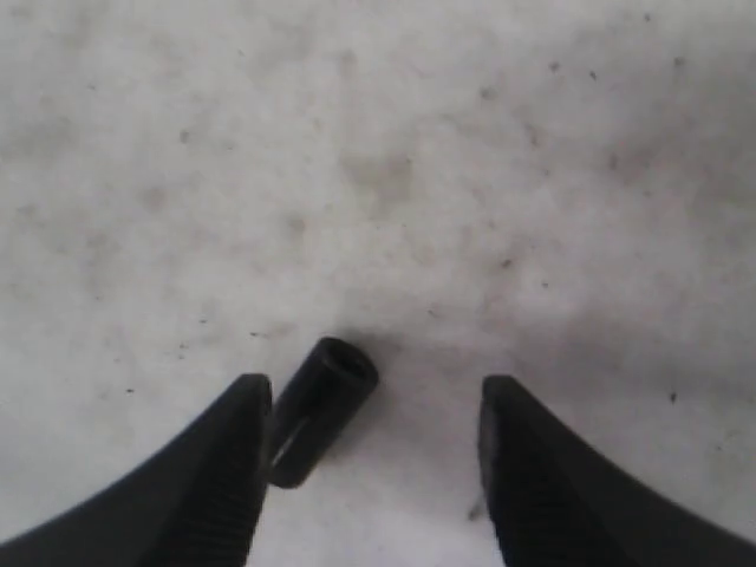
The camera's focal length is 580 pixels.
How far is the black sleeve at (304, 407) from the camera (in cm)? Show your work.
True size ~ 1.8 cm
Opposite edges: (282, 391), (341, 435)
Size in pixels = sqrt((341 - 282)**2 + (435 - 391)**2) = 74 px
Depth = focal length * true size / size in pixels = 580 * 1.8 / 74 = 14.1 cm
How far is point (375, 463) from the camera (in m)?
0.15
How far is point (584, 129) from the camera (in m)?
0.13
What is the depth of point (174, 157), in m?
0.15
